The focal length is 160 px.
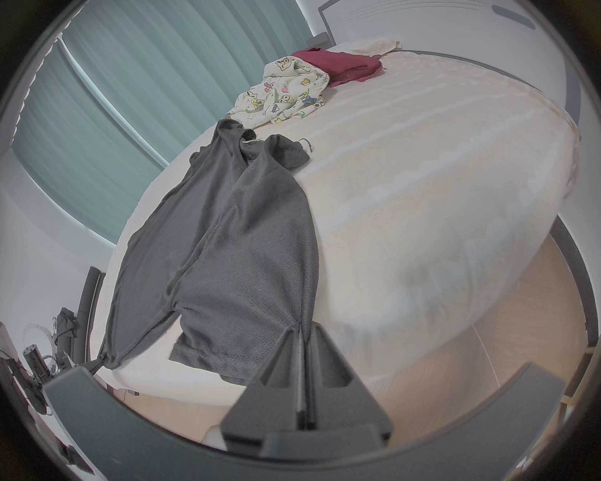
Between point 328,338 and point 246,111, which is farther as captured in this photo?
point 246,111

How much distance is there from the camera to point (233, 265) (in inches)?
5.29

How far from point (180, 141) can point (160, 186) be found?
0.914 metres

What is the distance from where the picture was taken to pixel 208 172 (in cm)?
29.9

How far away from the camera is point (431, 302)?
3.00 inches

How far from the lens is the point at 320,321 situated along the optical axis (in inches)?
3.73

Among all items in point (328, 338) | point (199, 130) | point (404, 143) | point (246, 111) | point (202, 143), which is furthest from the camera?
point (199, 130)

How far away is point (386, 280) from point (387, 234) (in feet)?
0.104

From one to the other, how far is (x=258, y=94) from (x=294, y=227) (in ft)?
1.434

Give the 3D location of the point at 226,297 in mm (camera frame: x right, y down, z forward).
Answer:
(-60, 46, 122)

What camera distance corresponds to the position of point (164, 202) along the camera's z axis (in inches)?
14.34

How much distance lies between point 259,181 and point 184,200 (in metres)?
0.248

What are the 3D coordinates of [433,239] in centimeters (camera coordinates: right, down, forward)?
(8.7, -0.1, 8.7)

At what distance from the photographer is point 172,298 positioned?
154 mm

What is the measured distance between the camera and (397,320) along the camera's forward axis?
0.080m

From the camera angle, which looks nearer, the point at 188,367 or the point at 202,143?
the point at 188,367

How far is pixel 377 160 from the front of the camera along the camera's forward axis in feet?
0.449

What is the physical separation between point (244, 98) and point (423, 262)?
53.3 centimetres

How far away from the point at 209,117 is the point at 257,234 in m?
1.652

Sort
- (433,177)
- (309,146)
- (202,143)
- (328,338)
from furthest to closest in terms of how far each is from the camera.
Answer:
(202,143) → (309,146) → (433,177) → (328,338)

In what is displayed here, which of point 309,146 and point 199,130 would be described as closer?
point 309,146

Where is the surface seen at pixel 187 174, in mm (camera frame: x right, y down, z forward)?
(-293, -173, 354)

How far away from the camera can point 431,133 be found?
12.7 cm
